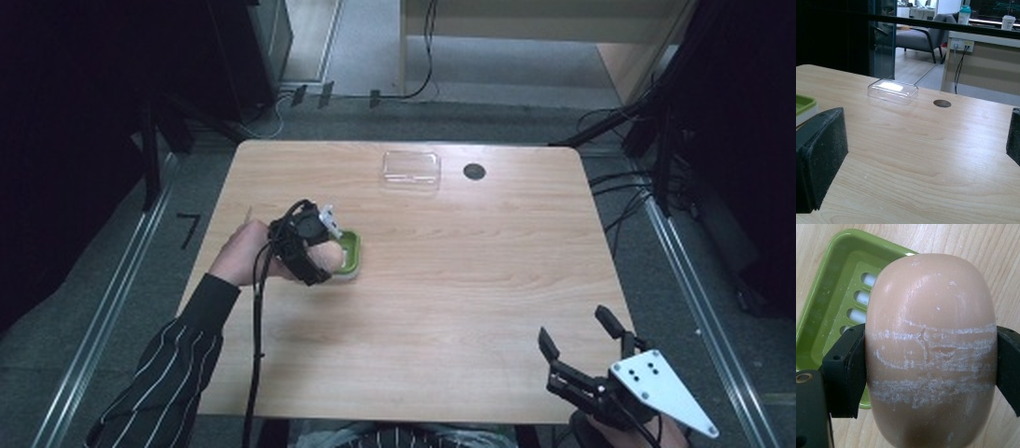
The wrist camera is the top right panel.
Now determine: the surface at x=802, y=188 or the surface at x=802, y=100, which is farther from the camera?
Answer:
The surface at x=802, y=100, I'd say.
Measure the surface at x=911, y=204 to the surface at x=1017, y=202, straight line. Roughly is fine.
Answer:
Somewhere around 6 inches.
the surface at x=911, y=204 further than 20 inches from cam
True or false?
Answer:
false
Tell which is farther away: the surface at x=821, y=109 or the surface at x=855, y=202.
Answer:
It's the surface at x=821, y=109.
